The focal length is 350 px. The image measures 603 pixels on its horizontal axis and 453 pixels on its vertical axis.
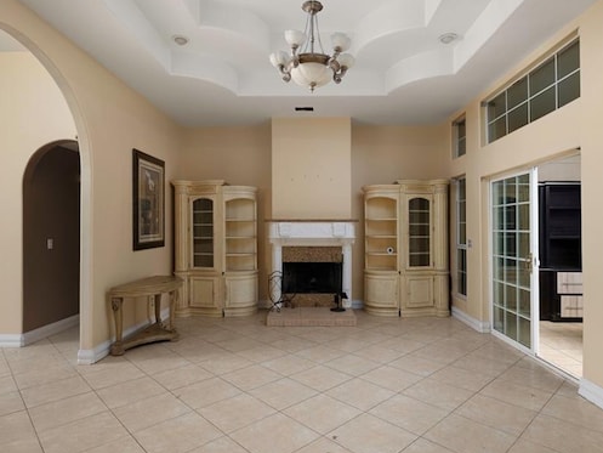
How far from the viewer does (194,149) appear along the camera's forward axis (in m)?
6.34

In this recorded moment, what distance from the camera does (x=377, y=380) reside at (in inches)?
127

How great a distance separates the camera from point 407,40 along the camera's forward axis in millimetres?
3967

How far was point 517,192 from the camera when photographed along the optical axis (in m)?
4.00

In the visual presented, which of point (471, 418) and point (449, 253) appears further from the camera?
point (449, 253)

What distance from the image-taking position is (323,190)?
5.74 meters

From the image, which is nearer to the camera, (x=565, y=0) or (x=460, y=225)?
(x=565, y=0)

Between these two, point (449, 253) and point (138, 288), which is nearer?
point (138, 288)

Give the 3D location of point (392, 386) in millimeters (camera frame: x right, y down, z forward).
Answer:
(807, 1418, 3096)

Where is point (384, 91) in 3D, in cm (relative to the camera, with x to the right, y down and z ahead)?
(113, -184, 482)

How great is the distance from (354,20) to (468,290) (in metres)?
3.85

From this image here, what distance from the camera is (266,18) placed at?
156 inches

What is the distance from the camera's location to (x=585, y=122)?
9.38 feet

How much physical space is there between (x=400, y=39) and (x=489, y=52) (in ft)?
3.07

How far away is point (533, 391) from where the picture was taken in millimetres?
2963

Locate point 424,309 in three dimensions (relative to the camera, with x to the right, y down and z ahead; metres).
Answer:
(1.96, 1.32, 5.58)

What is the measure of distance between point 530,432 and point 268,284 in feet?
13.3

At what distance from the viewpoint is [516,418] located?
8.36 ft

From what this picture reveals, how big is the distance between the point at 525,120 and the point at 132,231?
4.75 metres

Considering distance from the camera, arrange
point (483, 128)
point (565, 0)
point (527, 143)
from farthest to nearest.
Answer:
point (483, 128)
point (527, 143)
point (565, 0)

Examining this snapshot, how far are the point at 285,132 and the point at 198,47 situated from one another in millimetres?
1941

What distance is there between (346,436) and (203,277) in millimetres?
3916

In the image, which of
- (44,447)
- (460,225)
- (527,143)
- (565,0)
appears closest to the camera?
(44,447)
